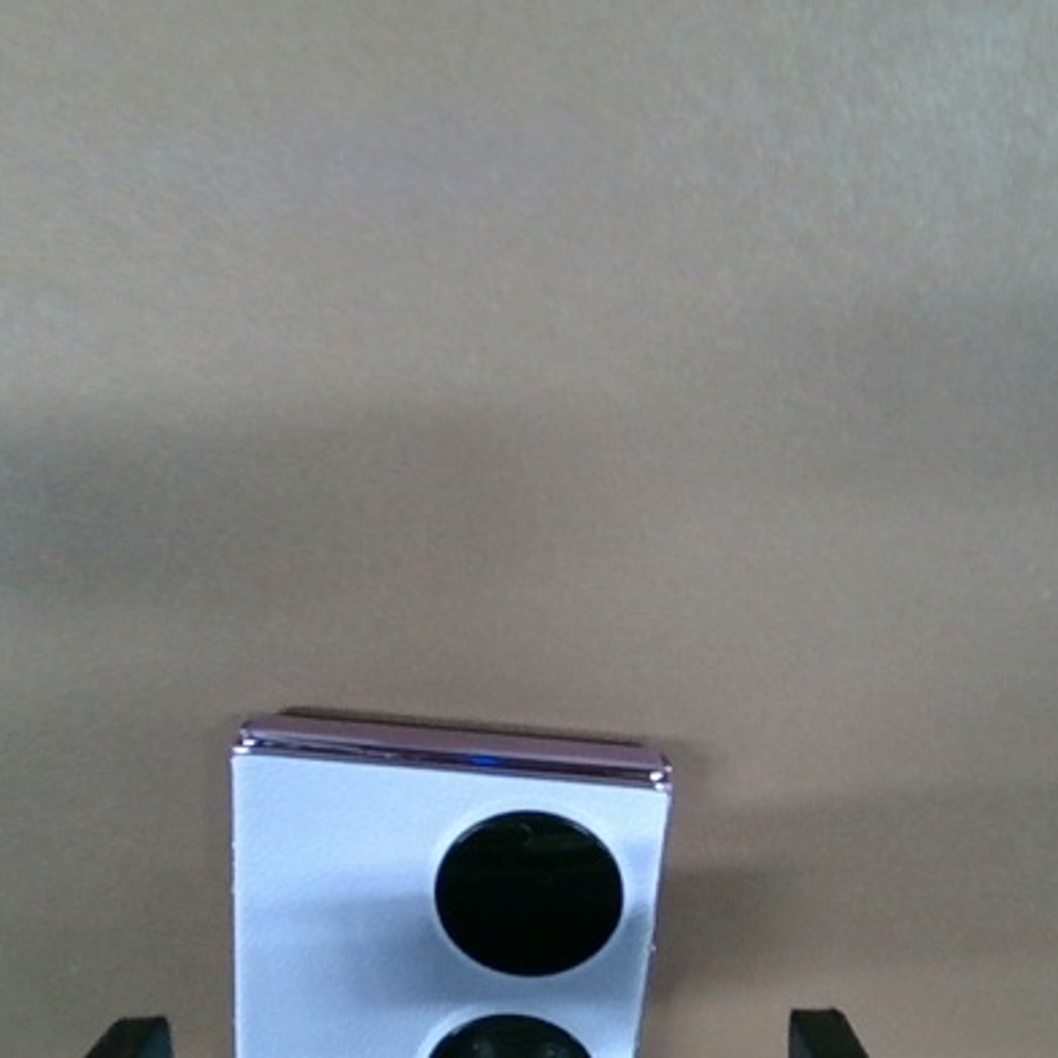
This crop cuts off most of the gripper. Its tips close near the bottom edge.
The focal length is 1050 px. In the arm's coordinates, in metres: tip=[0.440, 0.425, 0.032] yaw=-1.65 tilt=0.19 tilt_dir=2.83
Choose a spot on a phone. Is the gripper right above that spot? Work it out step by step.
Phone: pixel (443, 943)
Where the gripper would land: (490, 982)
Offset right in the picture ≈ -0.008 m
Offset up in the picture ≈ 0.007 m
Picture right, in the arm's axes = (cos(yaw), sin(yaw)) = (cos(-1.65), sin(-1.65)) = (-0.079, -0.997)
Picture up, in the arm's axes = (-sin(yaw), cos(yaw)) = (0.997, -0.079)
Move = offset right × picture right + offset up × picture up = -0.008 × (-0.079, -0.997) + 0.007 × (0.997, -0.079) = (0.008, 0.007) m
Goal = tip + move = (0.440, 0.425) + (0.008, 0.007) = (0.448, 0.432) m
Length of the move = √(0.008² + 0.007²) = 0.011 m
Lined up (within 0.02 m)? 0.011 < 0.02, so yes
